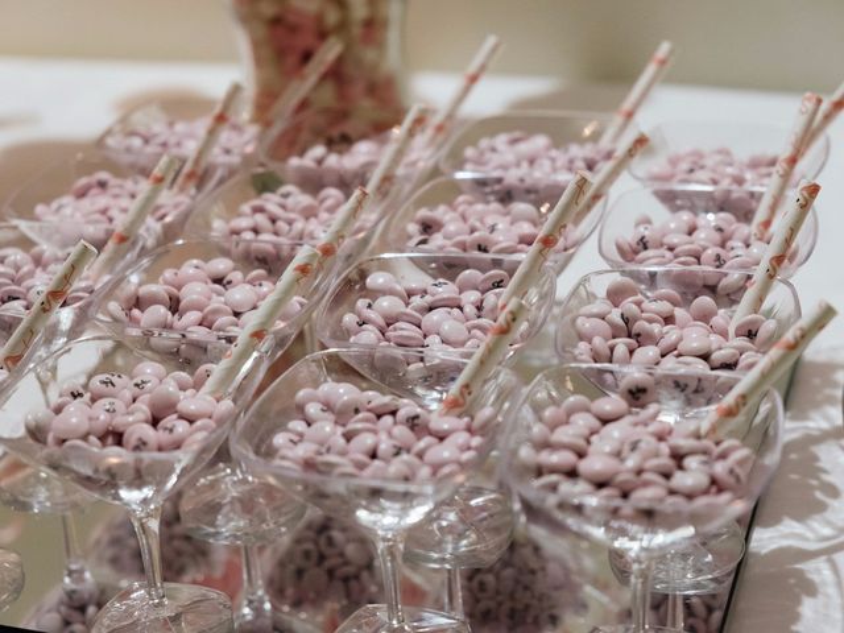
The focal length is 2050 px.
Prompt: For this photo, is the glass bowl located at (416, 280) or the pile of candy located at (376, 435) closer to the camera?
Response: That's the pile of candy.

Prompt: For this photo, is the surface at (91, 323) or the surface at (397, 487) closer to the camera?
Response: That's the surface at (397, 487).

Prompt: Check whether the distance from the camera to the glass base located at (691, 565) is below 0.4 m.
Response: no

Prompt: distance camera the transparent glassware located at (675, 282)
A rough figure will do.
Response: It's roughly 0.83 m from the lens.

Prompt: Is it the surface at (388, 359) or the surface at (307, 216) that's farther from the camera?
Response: the surface at (307, 216)

